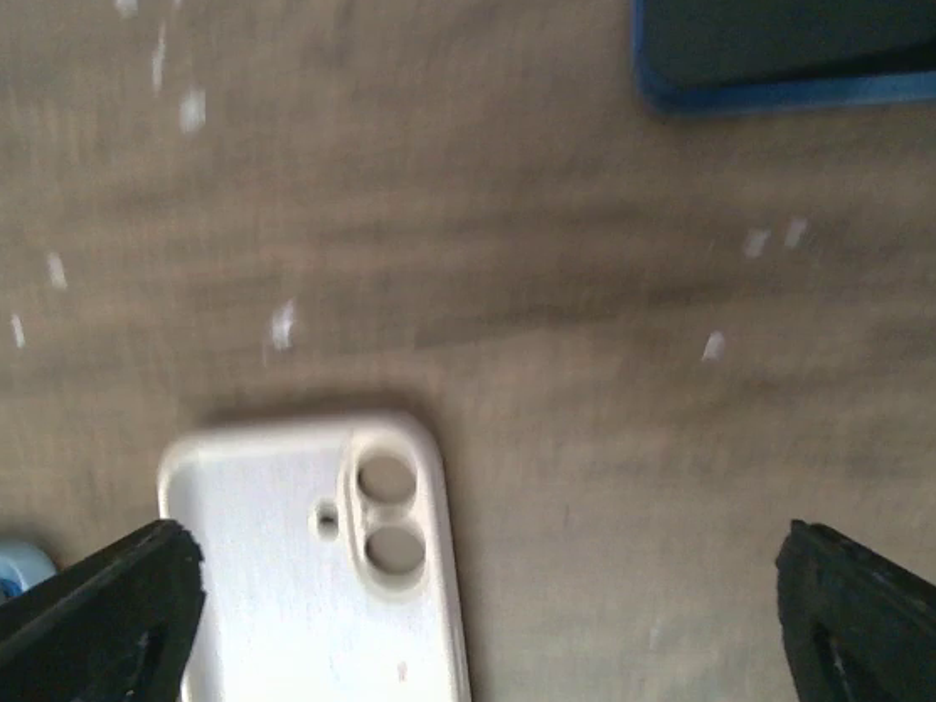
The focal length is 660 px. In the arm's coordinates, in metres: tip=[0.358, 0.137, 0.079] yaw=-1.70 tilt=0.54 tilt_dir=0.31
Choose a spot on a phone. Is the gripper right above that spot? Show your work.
Phone: pixel (330, 630)
Spot straight below the gripper: (555, 483)
Gap right in the picture: about -0.058 m
Gap up in the picture: about -0.040 m
Picture right, in the arm's axes = (cos(yaw), sin(yaw)) = (cos(-1.70), sin(-1.70)) = (-0.129, -0.992)
Picture up, in the arm's axes = (-sin(yaw), cos(yaw)) = (0.992, -0.129)
Move = gap right * picture right + gap up * picture up = -0.058 * (-0.129, -0.992) + (-0.040) * (0.992, -0.129) = (-0.032, 0.063) m
Target = tip + move = (0.358, 0.137) + (-0.032, 0.063) = (0.326, 0.200) m
Length of the move = sqrt((-0.032)^2 + 0.063^2) = 0.071 m
Lined up (within 0.02 m)? 0.071 >= 0.02, so no
